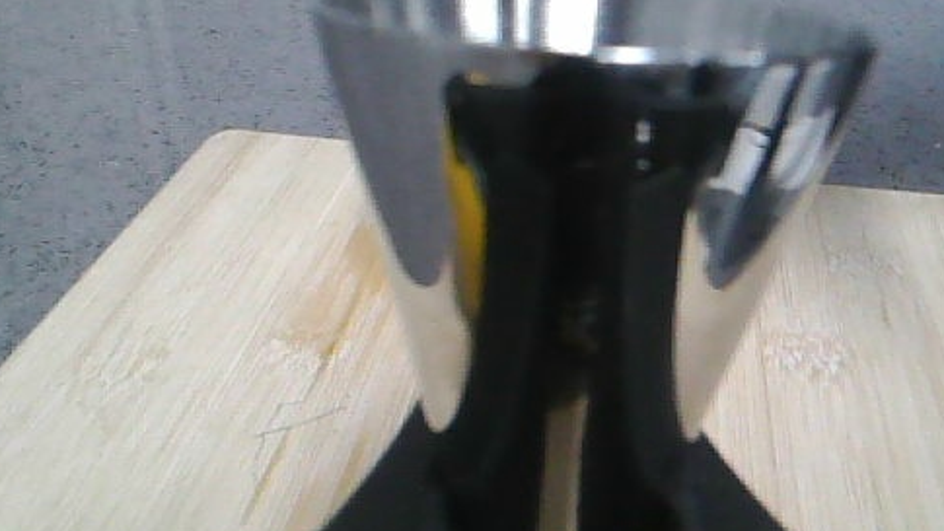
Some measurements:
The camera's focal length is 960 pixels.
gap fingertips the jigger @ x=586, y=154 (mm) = 66
